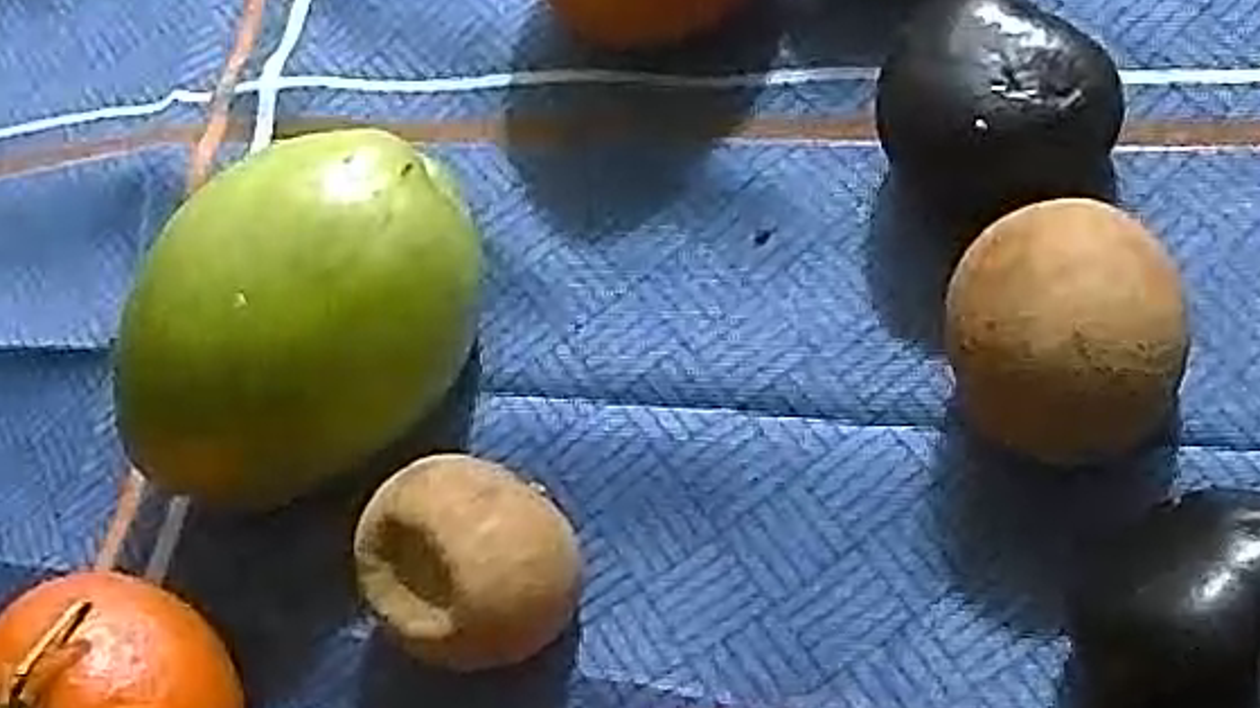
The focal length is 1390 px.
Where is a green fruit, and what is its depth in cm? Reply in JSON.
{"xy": [307, 303], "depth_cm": 15.0}
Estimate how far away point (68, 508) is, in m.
0.193
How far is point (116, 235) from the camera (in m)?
0.204
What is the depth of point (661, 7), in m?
0.163
